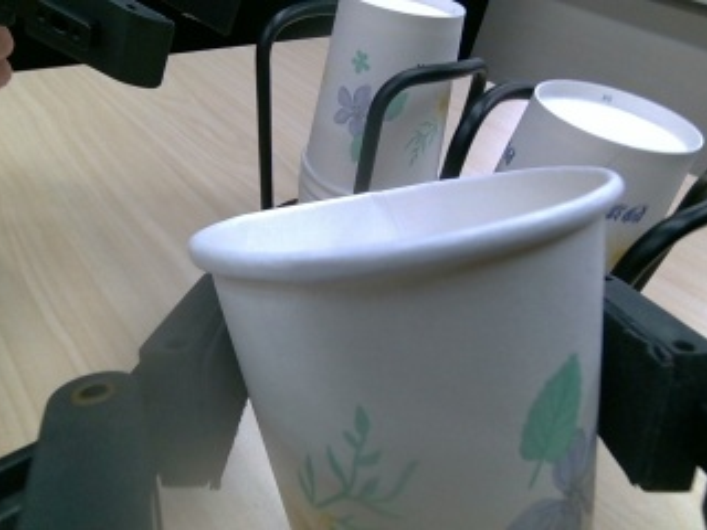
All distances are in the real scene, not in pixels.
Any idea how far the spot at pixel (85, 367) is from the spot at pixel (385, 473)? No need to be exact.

Approx. 0.19 metres

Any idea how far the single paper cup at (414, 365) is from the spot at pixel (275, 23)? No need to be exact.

Approx. 0.19 metres

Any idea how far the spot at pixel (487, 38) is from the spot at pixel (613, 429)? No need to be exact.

Approx. 1.79 metres

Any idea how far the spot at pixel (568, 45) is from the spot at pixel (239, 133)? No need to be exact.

Approx. 1.40 metres

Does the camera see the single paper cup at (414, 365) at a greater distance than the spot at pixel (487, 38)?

No

